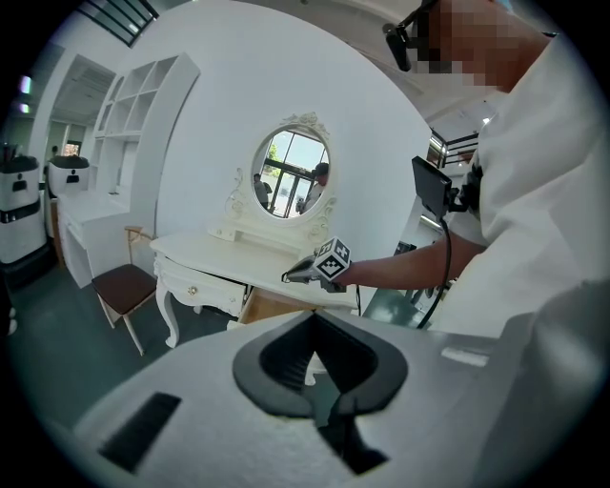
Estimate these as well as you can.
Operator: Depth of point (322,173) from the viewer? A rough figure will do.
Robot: Along the camera's viewing axis, point (322,173) is 85 centimetres out.
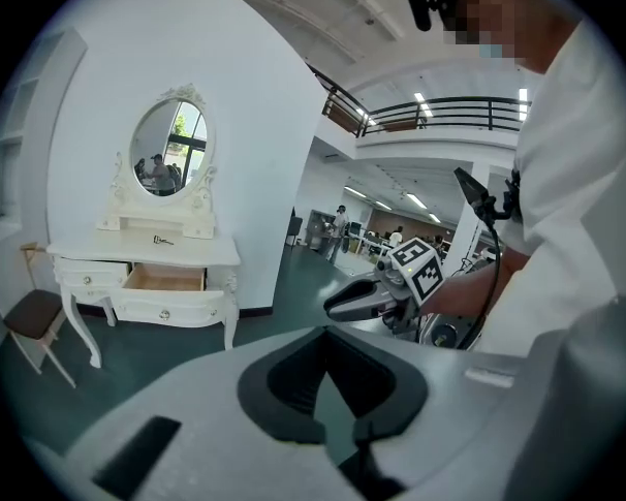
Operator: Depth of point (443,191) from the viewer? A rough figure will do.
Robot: Along the camera's viewing axis, point (443,191) is 298 centimetres out.
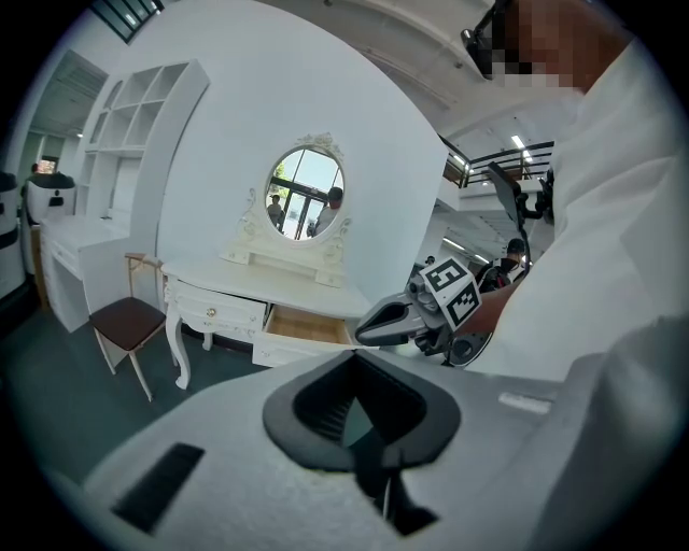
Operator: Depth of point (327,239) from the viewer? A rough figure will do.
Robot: Along the camera's viewing axis, point (327,239) is 102 centimetres out.
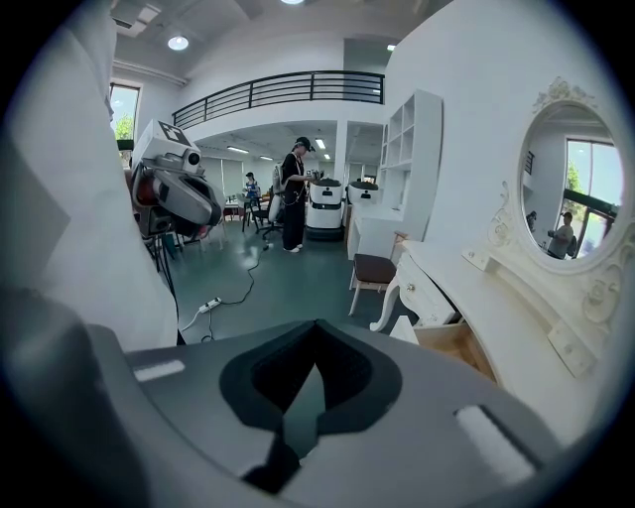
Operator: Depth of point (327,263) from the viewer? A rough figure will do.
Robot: Along the camera's viewing axis, point (327,263) is 203 centimetres out.
